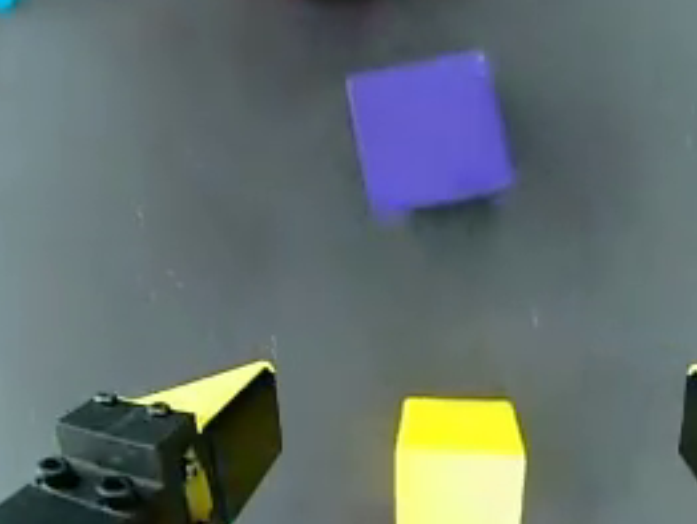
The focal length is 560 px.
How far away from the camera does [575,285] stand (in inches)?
5.56

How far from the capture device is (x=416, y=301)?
0.150m

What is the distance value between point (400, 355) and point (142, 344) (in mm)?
82

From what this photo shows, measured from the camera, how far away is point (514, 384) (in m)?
0.149

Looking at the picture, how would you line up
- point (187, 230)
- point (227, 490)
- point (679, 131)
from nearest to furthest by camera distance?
point (227, 490), point (679, 131), point (187, 230)

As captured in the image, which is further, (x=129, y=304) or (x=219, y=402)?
(x=129, y=304)

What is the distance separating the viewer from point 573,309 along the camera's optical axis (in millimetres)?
142

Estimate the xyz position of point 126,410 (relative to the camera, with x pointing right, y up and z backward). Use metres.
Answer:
(-0.037, -0.025, -0.086)

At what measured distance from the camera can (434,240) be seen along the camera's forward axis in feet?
0.482

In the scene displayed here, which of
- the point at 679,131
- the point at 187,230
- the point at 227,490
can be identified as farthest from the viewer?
the point at 187,230

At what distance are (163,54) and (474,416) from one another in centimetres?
13.5

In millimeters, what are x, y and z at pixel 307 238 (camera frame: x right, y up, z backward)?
(-11, 6, -154)

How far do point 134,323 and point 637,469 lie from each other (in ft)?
0.524

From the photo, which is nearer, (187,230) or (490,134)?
(490,134)

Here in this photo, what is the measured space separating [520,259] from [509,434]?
0.046 meters

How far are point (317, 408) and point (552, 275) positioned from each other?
0.252 ft

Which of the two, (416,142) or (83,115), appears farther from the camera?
(83,115)

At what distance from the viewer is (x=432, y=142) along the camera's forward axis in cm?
11.4

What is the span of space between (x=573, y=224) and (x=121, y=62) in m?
0.143

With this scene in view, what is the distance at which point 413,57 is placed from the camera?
5.52 inches

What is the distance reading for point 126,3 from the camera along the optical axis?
15.5 cm

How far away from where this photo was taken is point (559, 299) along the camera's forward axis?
0.143m

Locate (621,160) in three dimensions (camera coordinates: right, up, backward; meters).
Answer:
(0.071, 0.026, -0.133)
